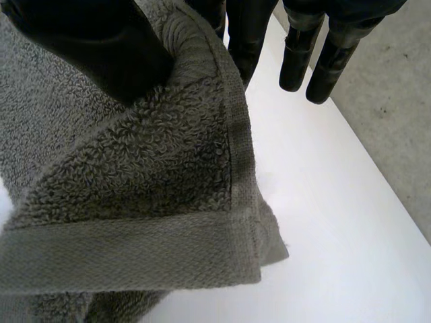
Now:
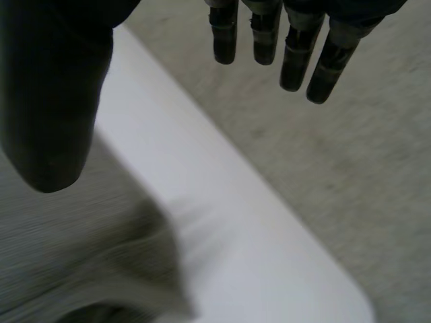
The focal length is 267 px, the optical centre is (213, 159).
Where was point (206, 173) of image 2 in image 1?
[322, 150]
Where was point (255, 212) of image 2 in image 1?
[365, 197]
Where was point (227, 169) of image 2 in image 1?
[341, 148]
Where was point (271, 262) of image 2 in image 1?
[376, 250]
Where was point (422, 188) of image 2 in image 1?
out of view
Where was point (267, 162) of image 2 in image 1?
[385, 146]
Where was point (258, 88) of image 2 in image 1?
[395, 63]
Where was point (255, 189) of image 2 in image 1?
[366, 172]
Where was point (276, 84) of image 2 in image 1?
[420, 60]
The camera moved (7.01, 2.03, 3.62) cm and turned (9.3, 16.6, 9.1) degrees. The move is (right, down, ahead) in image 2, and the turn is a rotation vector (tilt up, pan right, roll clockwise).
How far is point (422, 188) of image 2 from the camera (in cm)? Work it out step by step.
Same point in image 1: out of view, so can't triangulate
Estimated depth ≈ 50.6 cm
